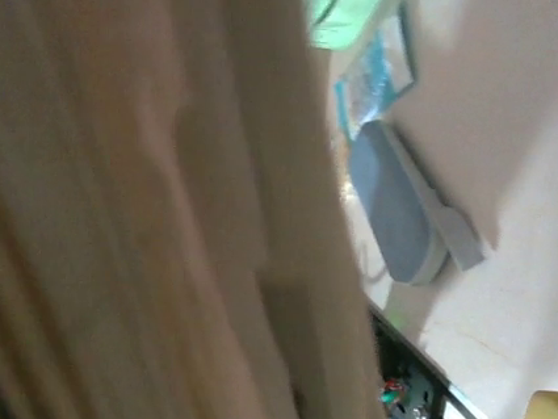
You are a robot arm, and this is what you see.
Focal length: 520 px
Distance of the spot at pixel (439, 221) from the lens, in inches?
Approx. 16.8 in
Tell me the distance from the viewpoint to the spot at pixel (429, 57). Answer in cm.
Approx. 47.6 cm
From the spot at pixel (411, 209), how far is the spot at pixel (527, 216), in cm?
Approx. 10.3 cm
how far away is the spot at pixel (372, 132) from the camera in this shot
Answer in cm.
Approx. 51.7 cm
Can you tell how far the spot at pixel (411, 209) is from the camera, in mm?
Approx. 445 mm
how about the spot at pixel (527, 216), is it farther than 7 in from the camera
Yes
